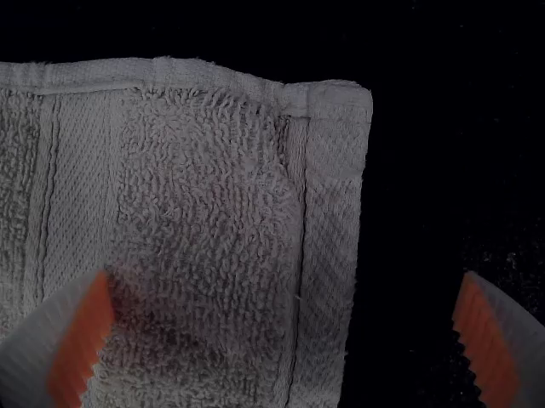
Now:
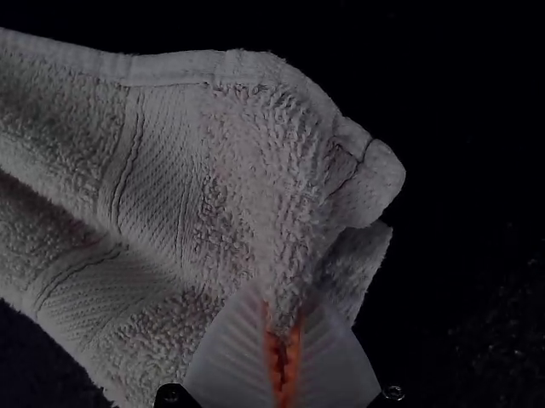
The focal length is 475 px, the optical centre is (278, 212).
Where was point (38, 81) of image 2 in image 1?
out of view
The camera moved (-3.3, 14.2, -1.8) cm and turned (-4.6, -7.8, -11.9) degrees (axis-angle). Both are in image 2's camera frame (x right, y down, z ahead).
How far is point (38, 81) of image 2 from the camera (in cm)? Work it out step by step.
In image 1: out of view, so can't triangulate
Depth ≈ 15.5 cm
